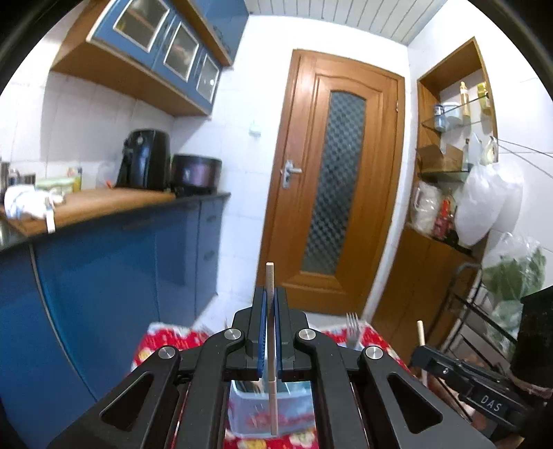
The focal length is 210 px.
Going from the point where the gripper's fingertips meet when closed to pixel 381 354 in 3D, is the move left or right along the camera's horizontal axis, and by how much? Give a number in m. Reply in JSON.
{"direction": "right", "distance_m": 0.041}

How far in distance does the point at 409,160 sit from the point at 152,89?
161.2cm

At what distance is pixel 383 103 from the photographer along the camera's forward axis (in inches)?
44.48

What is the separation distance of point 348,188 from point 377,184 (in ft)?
0.689

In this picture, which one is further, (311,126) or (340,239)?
(340,239)

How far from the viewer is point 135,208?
0.529 metres

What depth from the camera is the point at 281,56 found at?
3.675 feet

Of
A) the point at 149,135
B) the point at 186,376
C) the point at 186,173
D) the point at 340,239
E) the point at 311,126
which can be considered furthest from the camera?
the point at 340,239

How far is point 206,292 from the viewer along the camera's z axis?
135.0 cm

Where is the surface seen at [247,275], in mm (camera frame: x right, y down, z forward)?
(-175, 279, 1529)

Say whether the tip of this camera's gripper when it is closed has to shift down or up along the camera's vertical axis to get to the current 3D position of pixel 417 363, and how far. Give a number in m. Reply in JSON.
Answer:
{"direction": "down", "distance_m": 0.078}

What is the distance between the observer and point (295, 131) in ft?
4.075

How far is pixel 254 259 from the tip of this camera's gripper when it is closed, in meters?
1.378

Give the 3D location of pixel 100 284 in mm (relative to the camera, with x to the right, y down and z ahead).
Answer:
(-448, 126, 415)

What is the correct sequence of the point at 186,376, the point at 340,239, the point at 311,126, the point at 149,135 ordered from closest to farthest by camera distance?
the point at 186,376
the point at 149,135
the point at 311,126
the point at 340,239

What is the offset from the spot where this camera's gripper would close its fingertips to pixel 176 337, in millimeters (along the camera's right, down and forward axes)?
(-205, 180, 257)

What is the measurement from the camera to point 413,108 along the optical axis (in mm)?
1074

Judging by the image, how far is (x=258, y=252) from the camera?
4.863 feet

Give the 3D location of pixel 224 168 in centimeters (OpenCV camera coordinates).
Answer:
(-32.3, -45.9, 136.2)

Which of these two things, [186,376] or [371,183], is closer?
[186,376]

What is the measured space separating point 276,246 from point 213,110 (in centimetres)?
105.5

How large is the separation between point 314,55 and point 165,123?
45.95 inches

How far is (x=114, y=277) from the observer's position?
47.6 cm

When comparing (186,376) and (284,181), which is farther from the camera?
(284,181)

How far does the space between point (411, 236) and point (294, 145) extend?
0.920 m

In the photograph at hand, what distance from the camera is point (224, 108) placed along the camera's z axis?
125.7 cm

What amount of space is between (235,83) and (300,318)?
5.233 feet
